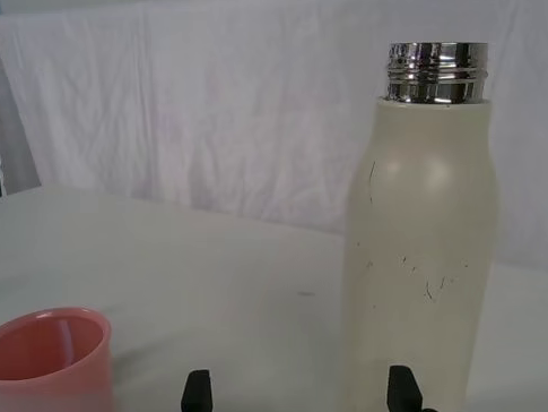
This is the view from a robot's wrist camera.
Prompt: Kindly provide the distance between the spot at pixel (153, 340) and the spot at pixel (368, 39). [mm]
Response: 439mm

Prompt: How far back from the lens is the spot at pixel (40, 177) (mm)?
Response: 1000mm

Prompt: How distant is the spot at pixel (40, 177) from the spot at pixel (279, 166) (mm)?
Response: 612mm

